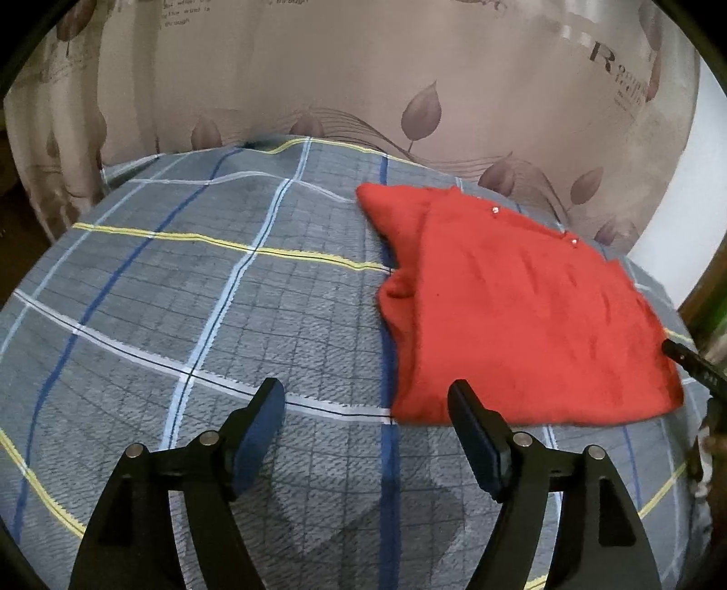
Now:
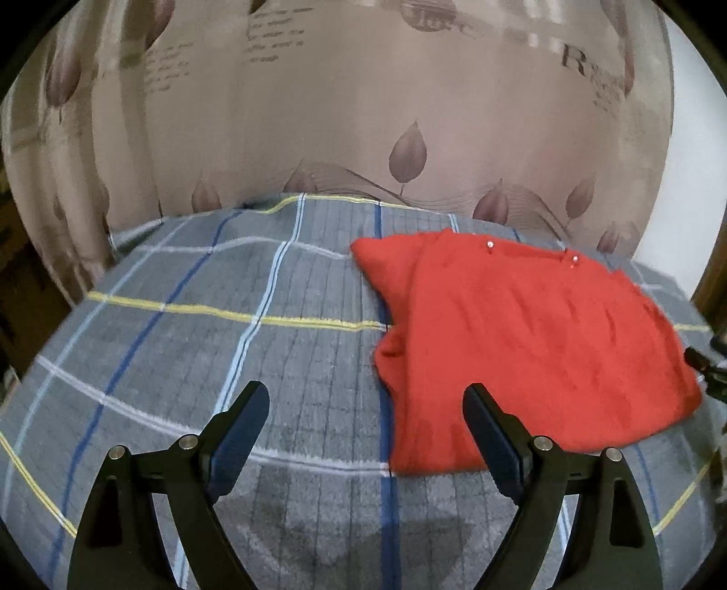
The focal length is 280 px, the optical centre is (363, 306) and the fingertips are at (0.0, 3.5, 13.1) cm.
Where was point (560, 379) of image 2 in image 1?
[561, 344]
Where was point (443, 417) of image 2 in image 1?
[451, 366]
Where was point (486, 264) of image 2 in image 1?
[491, 227]
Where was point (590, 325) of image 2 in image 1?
[588, 300]
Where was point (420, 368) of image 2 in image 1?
[430, 310]
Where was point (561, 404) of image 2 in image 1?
[561, 369]
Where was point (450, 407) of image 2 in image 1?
[459, 358]
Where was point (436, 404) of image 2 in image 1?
[444, 352]
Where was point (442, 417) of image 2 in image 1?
[450, 366]
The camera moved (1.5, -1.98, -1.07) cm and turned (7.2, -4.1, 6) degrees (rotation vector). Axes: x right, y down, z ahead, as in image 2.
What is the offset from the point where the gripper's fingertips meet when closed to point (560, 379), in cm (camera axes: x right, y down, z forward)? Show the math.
In image 1: (561, 344)
Lens distortion: large, but it mostly cancels out here
With the camera's turn undone = (561, 344) rotated by (-7.2, 4.1, -6) degrees = (603, 360)
Shift in x = 603 − 560 = 43 px
Pixels from centre = 603 − 363 = 240 px
Depth = (focal length × move right − pixels from centre × move ahead) / shift = (280 × 1.5 − 240 × (-1.07)) / 43 = (420 − (-256.8)) / 43 = 676.8 / 43 = 15.7 cm
Right of the camera ≈ 13.9 cm
Down from the camera ≈ 5.2 cm
From the fingertips = (right, down, depth) − fingertips = (13.9, 5.2, 15.7) − (0.0, 3.5, 13.1) = (13.9, 1.7, 2.6) cm
Between the fingers? no
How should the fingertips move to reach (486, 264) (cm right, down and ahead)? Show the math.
In image 1: (491, 227)
Lens distortion: too large to triangulate
Estimated depth ≈ 26.6 cm
Right of the camera ≈ 12.6 cm
Down from the camera ≈ -4.2 cm
From the fingertips = (right, down, depth) − fingertips = (12.6, -4.2, 26.6) − (0.0, 3.5, 13.1) = (12.6, -7.7, 13.5) cm
Between the fingers? no
